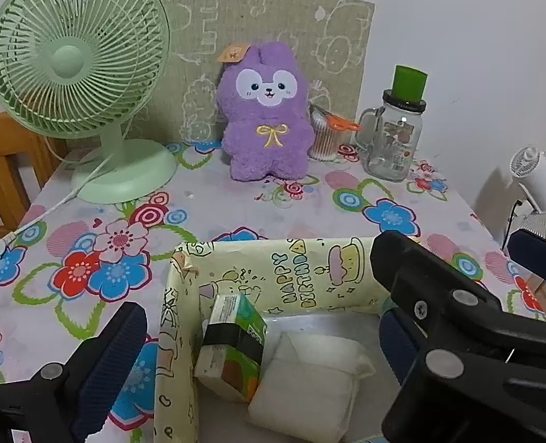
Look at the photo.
Prompt: Please tell me the depth of the surface at (105,23) as seen from the camera. Measure in inches. No need to be exact. Just the number.
Response: 9

Prompt: How far into the scene is the surface at (219,137), counting from the camera in inches? No need to be exact. Just the number.
Response: 22

Prompt: The surface at (295,322) or the surface at (178,395), which one's closer?
Response: surface at (178,395)

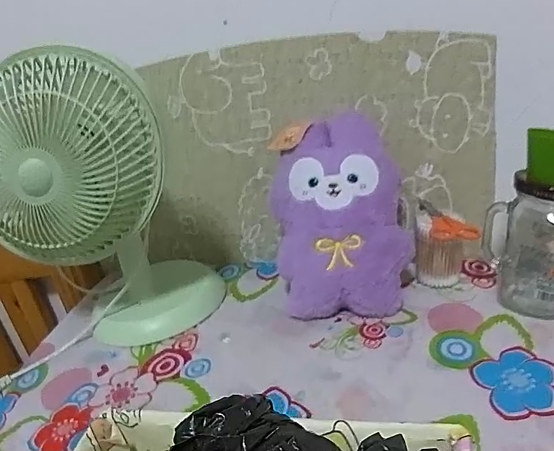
Prompt: Please tell me the depth of the surface at (415,172) as seen from the camera. Measure in inches. No need to be exact. Just the number.
Response: 20

Prompt: How far into the scene is the surface at (251,240), counting from the camera in inches? No need to be exact. Just the number.
Response: 23

Prompt: The surface at (360,195) or the surface at (203,401), which one's closer?
Response: surface at (203,401)

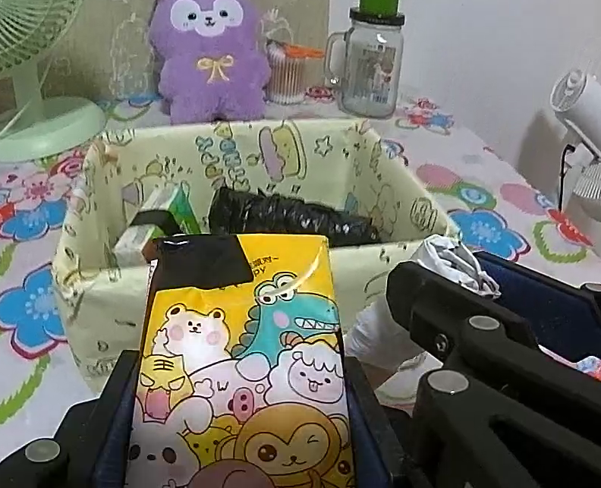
Prompt: Please tell me the depth of the surface at (433,9) as seen from the camera. Measure in inches. No need to be exact. Just the number.
Response: 26

Prompt: How far into the scene is the surface at (236,447), counting from the camera in inches? No need to be exact. Just the number.
Response: 4

Prompt: The surface at (469,83) or the surface at (378,222), which one's closer?
Response: surface at (378,222)

